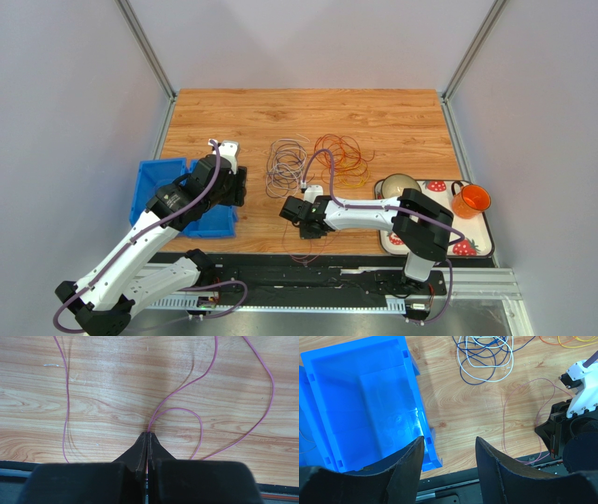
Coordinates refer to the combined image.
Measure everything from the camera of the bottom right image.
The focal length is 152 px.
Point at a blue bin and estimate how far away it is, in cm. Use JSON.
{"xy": [362, 399], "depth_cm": 32.6}
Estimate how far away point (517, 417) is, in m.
0.353
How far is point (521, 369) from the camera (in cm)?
34.5
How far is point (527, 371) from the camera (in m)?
0.346
